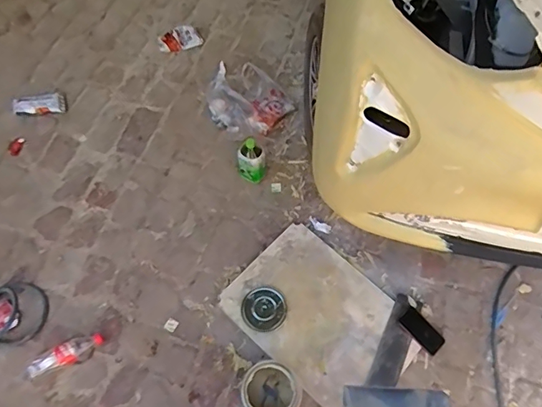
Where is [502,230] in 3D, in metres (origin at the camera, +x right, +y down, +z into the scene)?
(0.586, 0.067, 1.125)

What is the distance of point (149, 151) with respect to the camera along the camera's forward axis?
177.2 cm

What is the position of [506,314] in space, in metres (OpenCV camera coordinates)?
(0.773, 0.366, 1.459)

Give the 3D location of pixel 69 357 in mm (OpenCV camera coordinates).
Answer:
(-605, 465, 1412)

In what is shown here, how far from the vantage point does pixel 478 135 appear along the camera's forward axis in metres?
0.915

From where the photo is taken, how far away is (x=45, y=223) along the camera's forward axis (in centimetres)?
165.0

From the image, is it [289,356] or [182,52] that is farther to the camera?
[182,52]

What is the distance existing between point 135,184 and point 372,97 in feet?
3.349

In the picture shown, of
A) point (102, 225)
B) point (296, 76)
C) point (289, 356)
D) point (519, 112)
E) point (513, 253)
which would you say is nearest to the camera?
point (519, 112)

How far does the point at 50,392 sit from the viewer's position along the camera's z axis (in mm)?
1389

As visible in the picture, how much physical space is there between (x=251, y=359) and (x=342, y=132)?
775 mm

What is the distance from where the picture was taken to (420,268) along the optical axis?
60.43 inches

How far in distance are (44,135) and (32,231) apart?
385 millimetres

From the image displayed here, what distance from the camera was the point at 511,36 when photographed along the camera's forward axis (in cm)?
100.5

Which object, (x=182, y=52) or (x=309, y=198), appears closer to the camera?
(x=309, y=198)

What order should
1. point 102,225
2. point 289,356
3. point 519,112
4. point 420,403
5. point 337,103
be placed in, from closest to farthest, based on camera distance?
point 420,403
point 519,112
point 337,103
point 289,356
point 102,225

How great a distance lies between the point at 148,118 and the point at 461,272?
50.93 inches

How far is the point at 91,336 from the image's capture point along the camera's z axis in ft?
4.734

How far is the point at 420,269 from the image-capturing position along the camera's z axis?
5.035ft

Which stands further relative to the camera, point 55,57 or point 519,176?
point 55,57

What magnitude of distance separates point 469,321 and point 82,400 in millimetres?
1224

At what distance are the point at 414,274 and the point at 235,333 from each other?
62.8 cm

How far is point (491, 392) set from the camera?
4.472 ft
